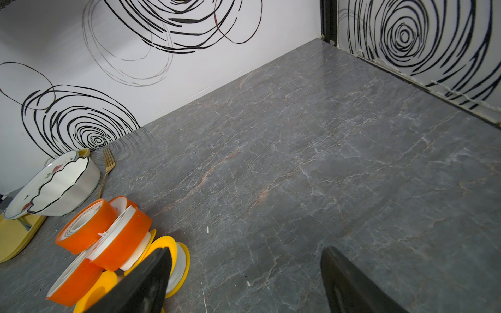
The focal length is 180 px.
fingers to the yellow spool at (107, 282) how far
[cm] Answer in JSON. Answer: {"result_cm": 22.9}
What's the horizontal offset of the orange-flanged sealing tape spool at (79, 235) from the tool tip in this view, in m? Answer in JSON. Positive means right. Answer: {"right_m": -0.224}
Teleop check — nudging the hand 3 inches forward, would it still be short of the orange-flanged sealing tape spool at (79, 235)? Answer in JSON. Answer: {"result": true}
